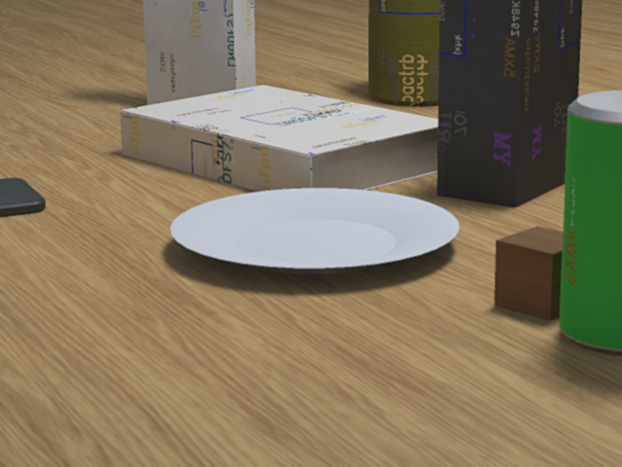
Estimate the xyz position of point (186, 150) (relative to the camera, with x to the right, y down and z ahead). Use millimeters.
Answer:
(-93, -62, 1096)

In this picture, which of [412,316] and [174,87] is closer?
[412,316]

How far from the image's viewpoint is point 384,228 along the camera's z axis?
0.934m

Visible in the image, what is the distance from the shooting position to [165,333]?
2.513ft

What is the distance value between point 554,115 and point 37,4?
117.2 cm

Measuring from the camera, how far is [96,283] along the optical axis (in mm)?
846

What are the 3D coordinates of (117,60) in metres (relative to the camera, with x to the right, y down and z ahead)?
(-0.208, -0.185, 1.579)

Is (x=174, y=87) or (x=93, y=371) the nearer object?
(x=93, y=371)

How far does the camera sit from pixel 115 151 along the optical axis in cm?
116.8

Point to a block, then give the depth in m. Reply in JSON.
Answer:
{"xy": [530, 272], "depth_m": 0.780}

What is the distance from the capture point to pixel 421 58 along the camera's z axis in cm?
130.8

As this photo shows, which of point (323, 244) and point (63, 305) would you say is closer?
point (63, 305)

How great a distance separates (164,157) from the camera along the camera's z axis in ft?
3.665

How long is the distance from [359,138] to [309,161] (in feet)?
0.199

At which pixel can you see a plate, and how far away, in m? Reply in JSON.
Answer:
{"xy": [314, 229], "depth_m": 0.935}

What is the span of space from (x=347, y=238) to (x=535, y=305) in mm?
167

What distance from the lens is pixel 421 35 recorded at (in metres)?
1.302

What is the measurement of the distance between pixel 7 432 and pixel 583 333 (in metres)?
0.284

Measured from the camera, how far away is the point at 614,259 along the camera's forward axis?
71.2 centimetres
